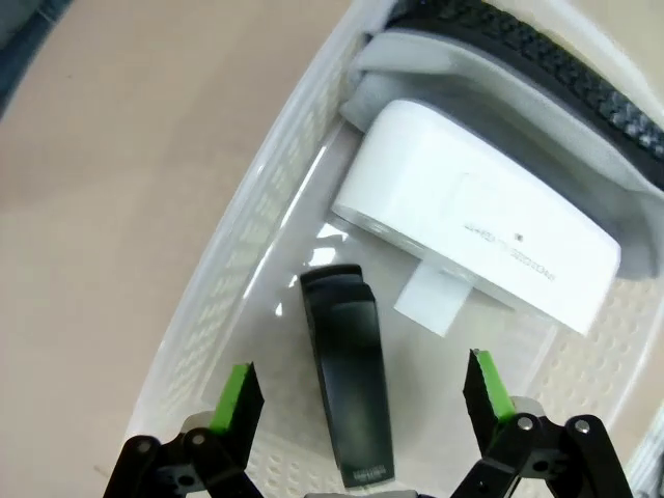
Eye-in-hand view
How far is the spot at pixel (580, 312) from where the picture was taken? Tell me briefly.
Approximately 5.5 inches.
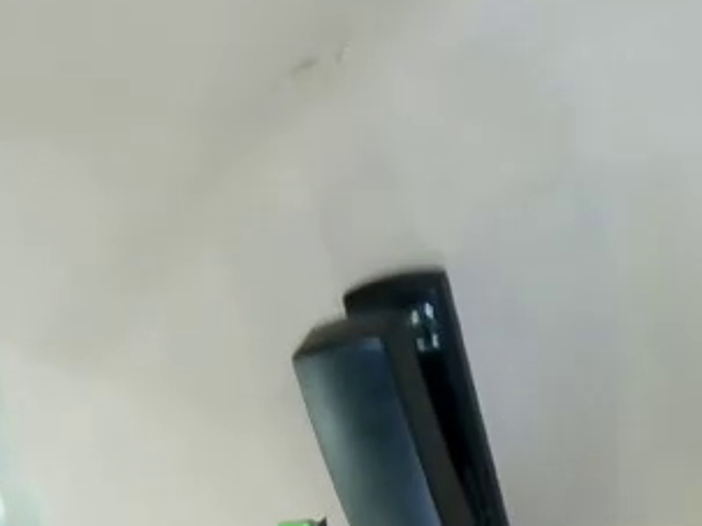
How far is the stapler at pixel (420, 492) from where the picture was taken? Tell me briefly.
Approximately 8.4 inches.
